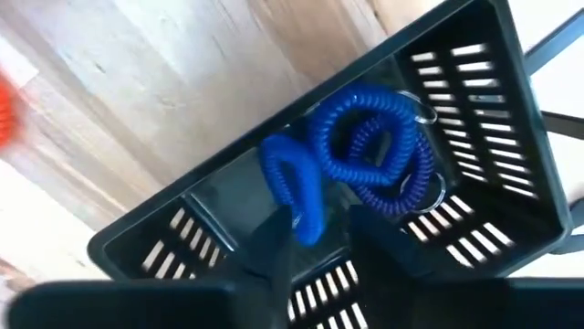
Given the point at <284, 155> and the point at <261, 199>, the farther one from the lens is the point at <261, 199>.
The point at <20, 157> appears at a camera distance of 135 mm.
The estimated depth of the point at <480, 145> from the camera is 133 mm.
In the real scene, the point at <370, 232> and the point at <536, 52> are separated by 148 mm, point to point.
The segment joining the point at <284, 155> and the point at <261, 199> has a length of 39 mm.
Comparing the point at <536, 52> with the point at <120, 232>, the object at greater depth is the point at <536, 52>.
